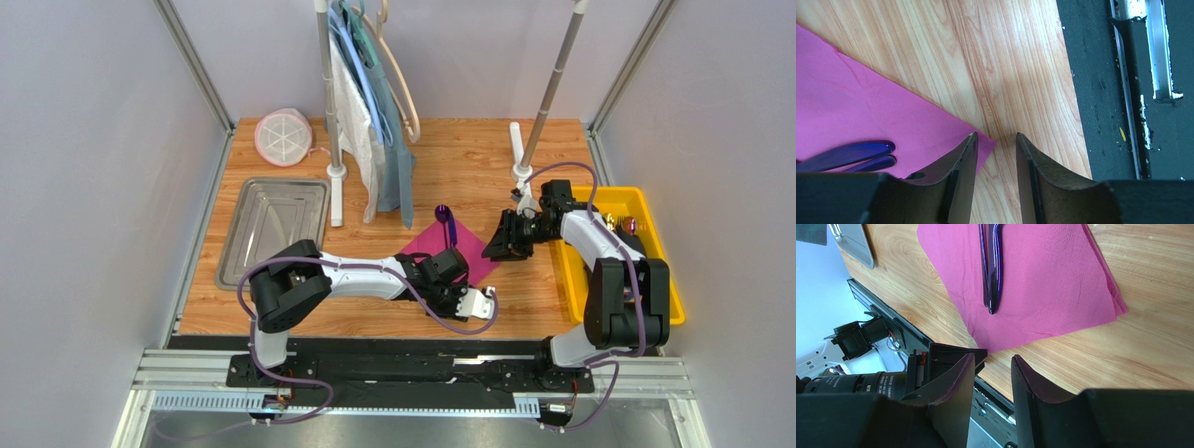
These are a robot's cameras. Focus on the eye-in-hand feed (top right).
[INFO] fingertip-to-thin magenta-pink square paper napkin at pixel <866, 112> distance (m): 0.106
